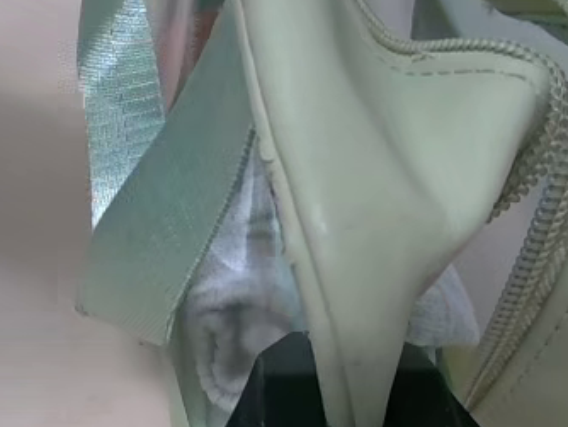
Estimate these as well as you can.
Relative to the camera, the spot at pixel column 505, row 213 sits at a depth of 3in.
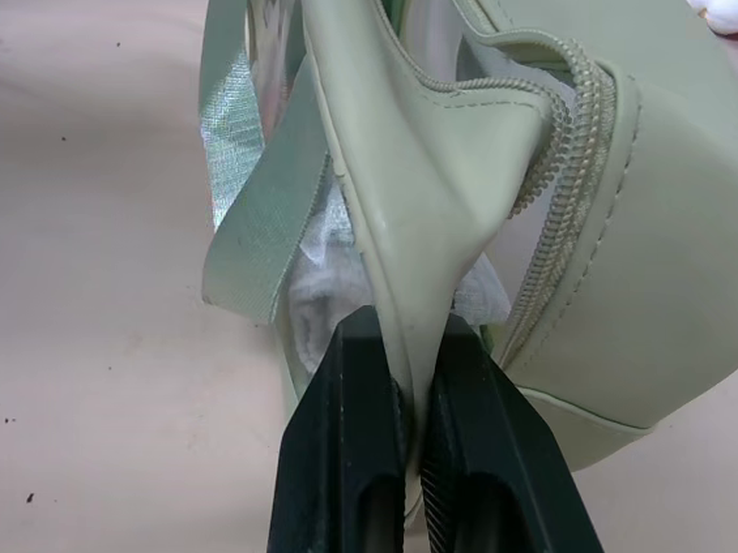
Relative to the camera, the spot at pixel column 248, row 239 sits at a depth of 5in.
